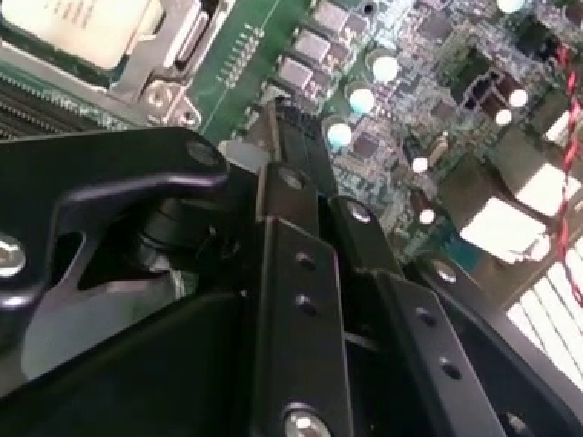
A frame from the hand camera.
**Question:** How far is the surface at (x=454, y=396) from me, looking through this camera? Roughly is fine.
**Answer:** 0.08 m

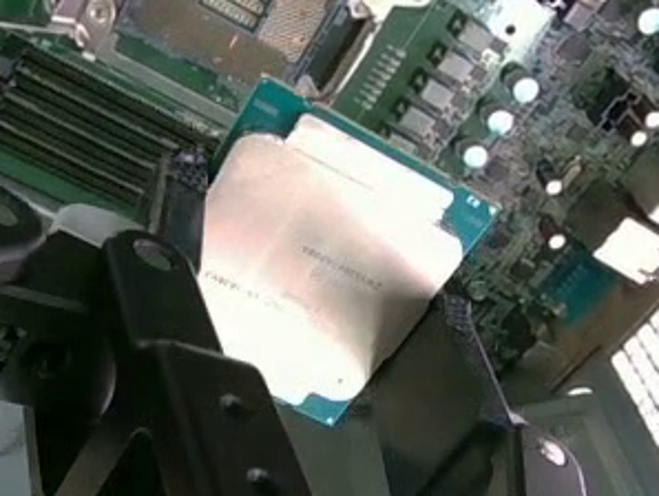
**Question:** How far is the surface at (x=410, y=193) from me, looking through this camera? Roughly is fine.
**Answer:** 0.15 m

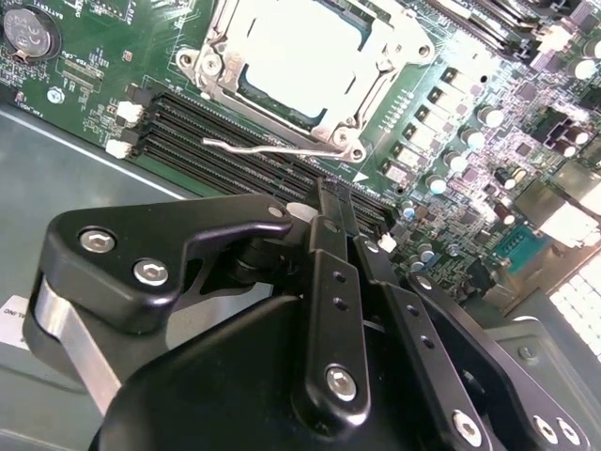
**Question:** How far is the surface at (x=243, y=406) from me, looking through this camera? Roughly is fine.
**Answer:** 0.06 m

